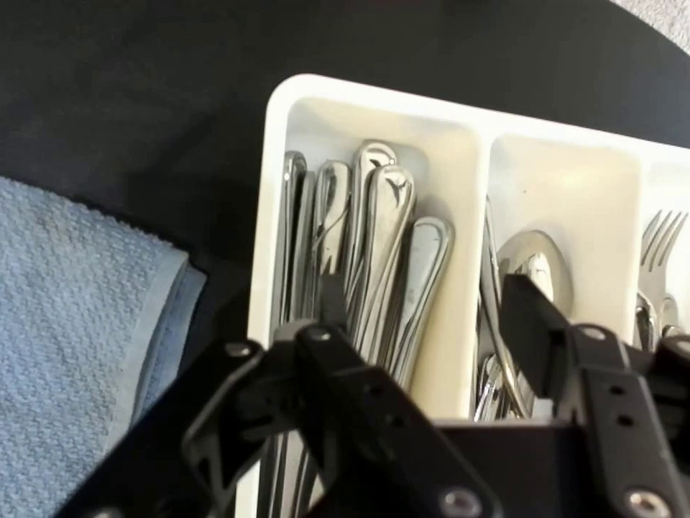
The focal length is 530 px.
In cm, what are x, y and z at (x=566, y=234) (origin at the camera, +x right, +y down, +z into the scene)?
(12.3, -1.4, 29.5)

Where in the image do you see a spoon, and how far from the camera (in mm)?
[541, 262], 284 mm

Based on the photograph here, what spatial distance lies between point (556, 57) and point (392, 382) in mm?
272

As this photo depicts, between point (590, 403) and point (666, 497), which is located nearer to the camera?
point (666, 497)

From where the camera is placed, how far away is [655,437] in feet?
0.278

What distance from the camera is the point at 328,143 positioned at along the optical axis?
253 mm

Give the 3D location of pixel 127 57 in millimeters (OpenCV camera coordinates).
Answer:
(-95, -88, 229)

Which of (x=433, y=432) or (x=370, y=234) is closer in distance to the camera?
(x=433, y=432)

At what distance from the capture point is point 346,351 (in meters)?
0.117

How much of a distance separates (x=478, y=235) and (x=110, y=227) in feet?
0.523

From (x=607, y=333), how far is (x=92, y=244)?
18.5 cm

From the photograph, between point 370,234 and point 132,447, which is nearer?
point 132,447

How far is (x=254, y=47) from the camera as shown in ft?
0.813

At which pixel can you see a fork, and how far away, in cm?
(657, 251), 32.7 cm

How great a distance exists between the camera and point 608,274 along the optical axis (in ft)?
0.919

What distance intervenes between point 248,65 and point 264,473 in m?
0.188

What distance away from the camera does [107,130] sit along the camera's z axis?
225mm

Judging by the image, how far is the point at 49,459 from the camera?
204mm

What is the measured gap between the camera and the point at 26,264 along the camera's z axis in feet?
0.657
